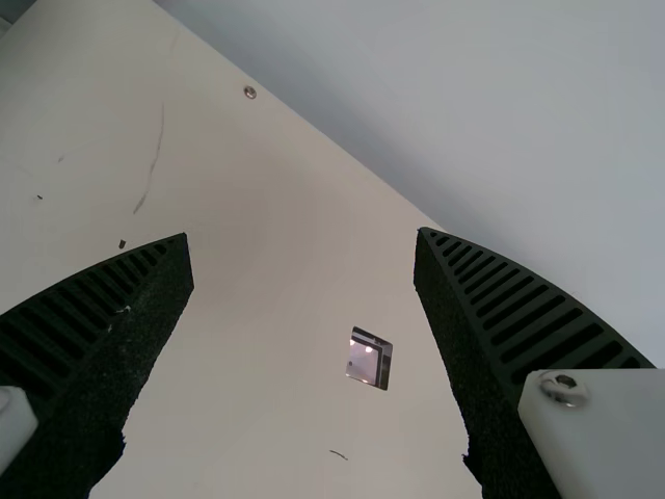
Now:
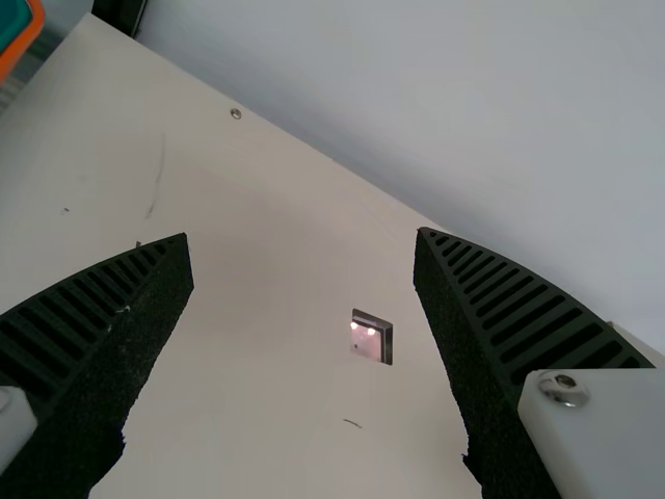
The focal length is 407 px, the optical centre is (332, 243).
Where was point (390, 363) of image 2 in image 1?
[385, 388]
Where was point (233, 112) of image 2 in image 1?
[246, 90]
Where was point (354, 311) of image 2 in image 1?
[354, 329]
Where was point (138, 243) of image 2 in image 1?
[122, 240]
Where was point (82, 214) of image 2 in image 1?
[58, 201]
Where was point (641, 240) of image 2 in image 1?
[658, 275]
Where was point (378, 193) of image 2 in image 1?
[393, 196]
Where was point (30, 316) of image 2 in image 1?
on the gripper
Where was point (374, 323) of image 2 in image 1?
[373, 341]
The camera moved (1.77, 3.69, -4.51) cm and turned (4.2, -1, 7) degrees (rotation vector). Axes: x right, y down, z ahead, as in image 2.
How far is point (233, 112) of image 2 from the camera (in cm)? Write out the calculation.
Match in image 1: (246, 90)
Lens distortion: small
Without the rotation = (246, 90) rotated by (-4.2, 1, -7) degrees = (240, 134)
Parallax in y = 134 - 112 = 22 px
Pixels from centre = 134 - 243 = -109 px
Depth = (focal length · move down - pixels from centre · move ahead) / parallax = (407 · 3.69 - (-109) · (-4.51)) / 22 = (1501.83 - 491.59) / 22 = 1010.24 / 22 = 45.9 cm
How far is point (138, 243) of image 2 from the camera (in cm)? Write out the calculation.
Match in image 1: (122, 240)
Lens distortion: small
Without the rotation = (122, 240) rotated by (-4.2, 1, -7) degrees = (133, 295)
Parallax in y = 295 - 243 = 52 px
Pixels from centre = 295 - 243 = 52 px
Depth = (focal length · move down - pixels from centre · move ahead) / parallax = (407 · 3.69 - 52 · (-4.51)) / 52 = (1501.83 - (-234.52)) / 52 = 1736.35 / 52 = 33.4 cm
